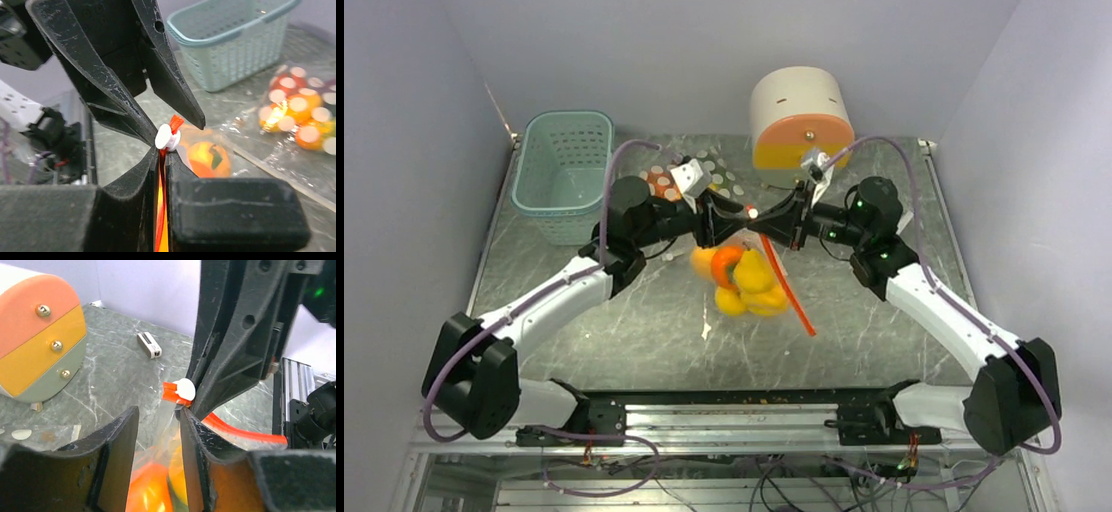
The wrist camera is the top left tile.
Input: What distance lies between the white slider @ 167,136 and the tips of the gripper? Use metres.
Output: It's 0.025 m.
